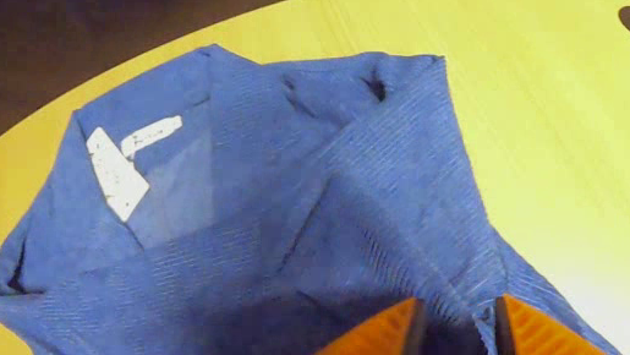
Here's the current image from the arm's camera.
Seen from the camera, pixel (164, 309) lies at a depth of 23 centimetres.
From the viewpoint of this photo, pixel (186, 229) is 25 centimetres away.
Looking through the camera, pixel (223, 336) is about 23 centimetres away.
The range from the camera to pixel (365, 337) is 12 centimetres.
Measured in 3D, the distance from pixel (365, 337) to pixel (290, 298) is 11 centimetres.
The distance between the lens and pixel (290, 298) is 22 centimetres.
